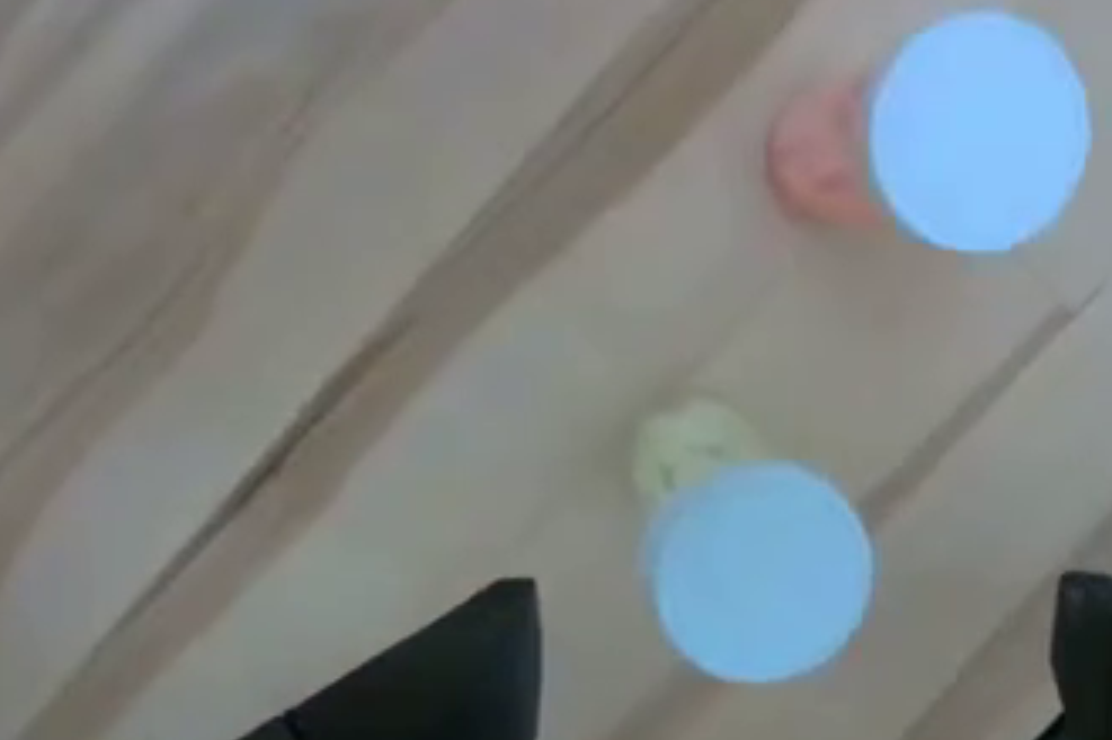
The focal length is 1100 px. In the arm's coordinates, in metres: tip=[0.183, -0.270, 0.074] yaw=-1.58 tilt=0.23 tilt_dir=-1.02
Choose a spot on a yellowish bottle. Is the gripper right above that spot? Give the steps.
Yellowish bottle: at (752, 542)
Going straight down, the gripper lands at: (715, 513)
Error right in the picture ≈ 0.005 m
Error up in the picture ≈ -0.004 m
Picture right, in the arm's axes = (cos(yaw), sin(yaw)) = (cos(-1.58), sin(-1.58)) = (-0.009, -1.000)
Picture up, in the arm's axes = (-sin(yaw), cos(yaw)) = (1.000, -0.009)
Move = error right × picture right + error up × picture up = 0.005 × (-0.009, -1.000) + (-0.004) × (1.000, -0.009) = (-0.004, -0.005) m
Target = tip + move = (0.183, -0.270) + (-0.004, -0.005) = (0.179, -0.275) m
Distance to move = √((-0.004)² + (-0.005)²) = 0.006 m
Lined up (within 0.02 m)? 0.006 < 0.02, so yes
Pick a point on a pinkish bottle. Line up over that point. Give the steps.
Pinkish bottle: at (941, 130)
Going straight down, the gripper lands at: (715, 513)
Error right in the picture ≈ 0.024 m
Error up in the picture ≈ 0.049 m
Picture right, in the arm's axes = (cos(yaw), sin(yaw)) = (cos(-1.58), sin(-1.58)) = (-0.009, -1.000)
Picture up, in the arm's axes = (-sin(yaw), cos(yaw)) = (1.000, -0.009)
Move = error right × picture right + error up × picture up = 0.024 × (-0.009, -1.000) + 0.049 × (1.000, -0.009) = (0.049, -0.024) m
Target = tip + move = (0.183, -0.270) + (0.049, -0.024) = (0.232, -0.294) m
Distance to move = √(0.049² + (-0.024)²) = 0.055 m
Already lined up (within 0.02 m)? 0.055 ≥ 0.02, so no
